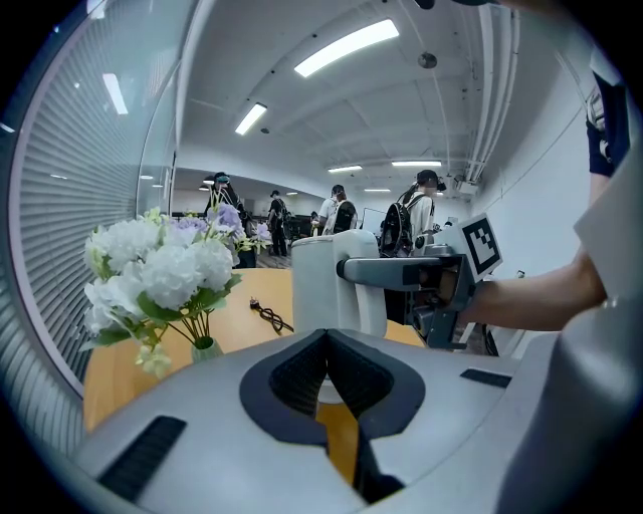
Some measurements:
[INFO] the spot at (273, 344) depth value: 8 cm
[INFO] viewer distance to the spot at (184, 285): 7 cm
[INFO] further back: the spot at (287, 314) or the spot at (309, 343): The spot at (287, 314)
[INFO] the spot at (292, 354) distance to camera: 7 cm
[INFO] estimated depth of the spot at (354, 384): 7 cm
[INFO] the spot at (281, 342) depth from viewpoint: 8 cm
